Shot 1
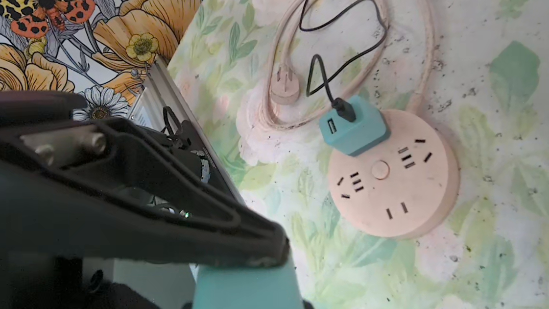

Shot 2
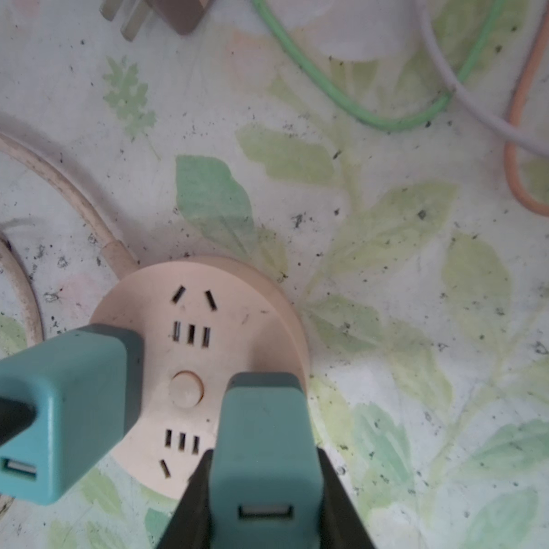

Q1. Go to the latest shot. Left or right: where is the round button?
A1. left

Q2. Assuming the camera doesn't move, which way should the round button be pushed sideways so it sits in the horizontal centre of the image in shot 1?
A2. left

